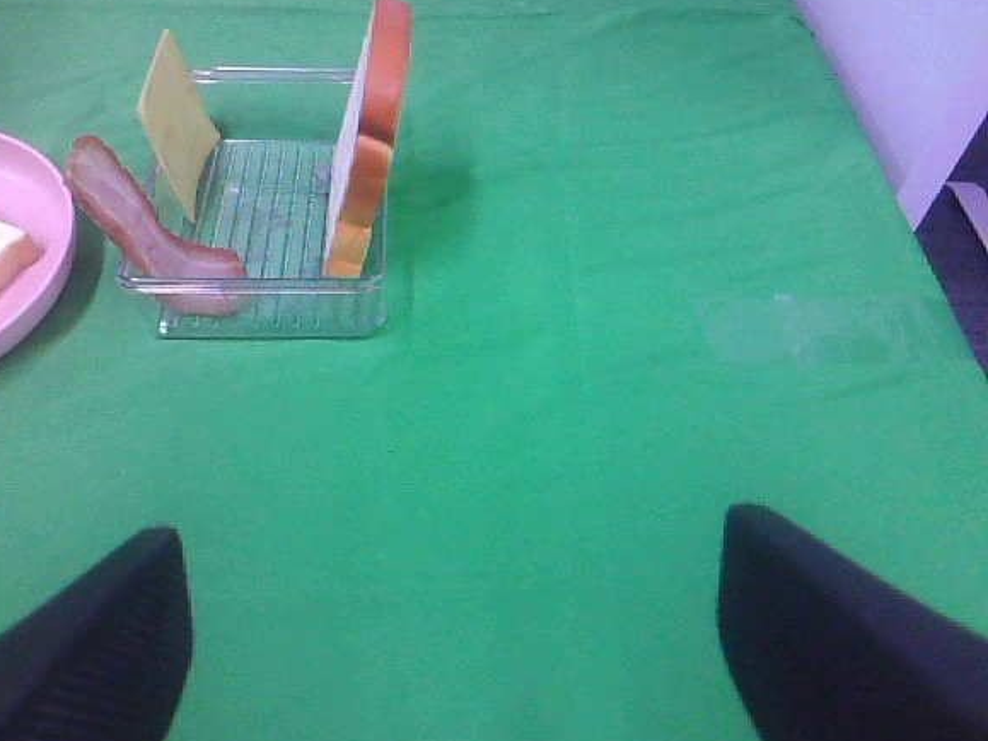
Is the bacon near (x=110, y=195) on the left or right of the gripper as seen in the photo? left
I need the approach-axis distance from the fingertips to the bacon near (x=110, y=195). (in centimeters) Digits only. 32.9
